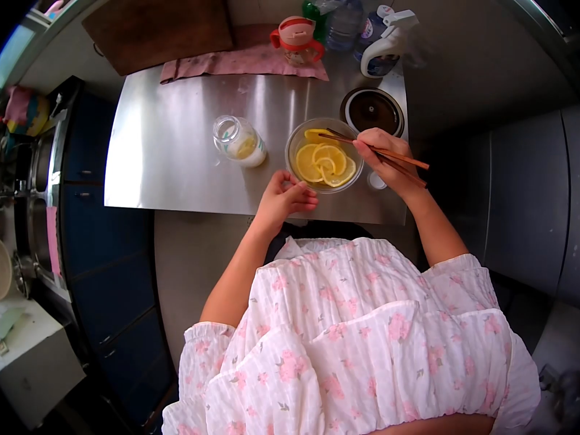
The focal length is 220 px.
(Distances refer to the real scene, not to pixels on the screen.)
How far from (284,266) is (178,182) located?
1654 millimetres

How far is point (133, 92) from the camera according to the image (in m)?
1.315

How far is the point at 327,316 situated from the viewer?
0.680 feet

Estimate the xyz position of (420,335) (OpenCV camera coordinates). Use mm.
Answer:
(104, 95, 138)

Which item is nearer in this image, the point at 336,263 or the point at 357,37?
the point at 336,263

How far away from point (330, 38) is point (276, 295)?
537 millimetres

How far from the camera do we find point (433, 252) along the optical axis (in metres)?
0.318

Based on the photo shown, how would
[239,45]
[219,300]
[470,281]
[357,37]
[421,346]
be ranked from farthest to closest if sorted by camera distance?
[239,45] > [357,37] > [219,300] > [470,281] > [421,346]

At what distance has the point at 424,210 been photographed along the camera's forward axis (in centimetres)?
29.7

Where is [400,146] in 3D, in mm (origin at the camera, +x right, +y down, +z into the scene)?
(151, -99, 269)

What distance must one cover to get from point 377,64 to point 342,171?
0.829 feet

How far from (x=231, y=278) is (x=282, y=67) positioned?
17.99 inches

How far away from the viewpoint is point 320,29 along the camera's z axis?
390 mm

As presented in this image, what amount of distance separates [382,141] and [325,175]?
160 millimetres

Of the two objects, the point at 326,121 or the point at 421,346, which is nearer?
the point at 421,346

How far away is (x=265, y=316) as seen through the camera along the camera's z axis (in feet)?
0.713

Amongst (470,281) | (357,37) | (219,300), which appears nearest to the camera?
(470,281)

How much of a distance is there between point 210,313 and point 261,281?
0.493ft

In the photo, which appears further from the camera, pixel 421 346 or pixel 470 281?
pixel 470 281

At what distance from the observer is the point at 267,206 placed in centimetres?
36.0

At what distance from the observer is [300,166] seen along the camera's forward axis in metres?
0.430

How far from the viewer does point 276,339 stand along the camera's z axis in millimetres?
151

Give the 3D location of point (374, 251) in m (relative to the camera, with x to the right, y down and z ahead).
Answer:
(0.118, 0.048, 0.296)
